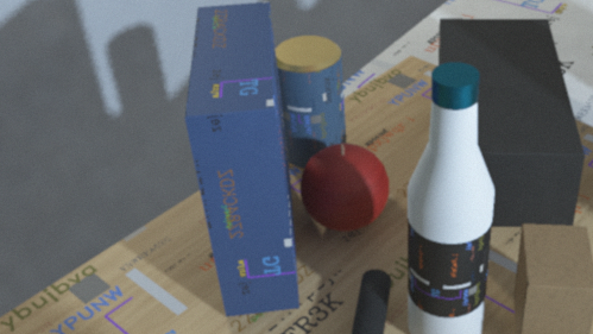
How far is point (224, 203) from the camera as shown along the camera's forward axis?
56.9cm

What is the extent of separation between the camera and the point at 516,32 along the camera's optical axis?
80.4 centimetres

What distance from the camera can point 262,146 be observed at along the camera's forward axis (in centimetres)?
54.0

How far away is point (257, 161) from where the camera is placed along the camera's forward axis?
0.547 metres

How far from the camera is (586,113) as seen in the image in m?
0.822

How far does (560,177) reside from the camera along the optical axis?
2.130 ft

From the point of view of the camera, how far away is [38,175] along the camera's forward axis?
1.025 m

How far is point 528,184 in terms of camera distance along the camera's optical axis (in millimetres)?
659

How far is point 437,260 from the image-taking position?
1.750 feet

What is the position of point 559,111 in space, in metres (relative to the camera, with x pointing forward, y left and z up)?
(0.684, -0.239, 0.051)
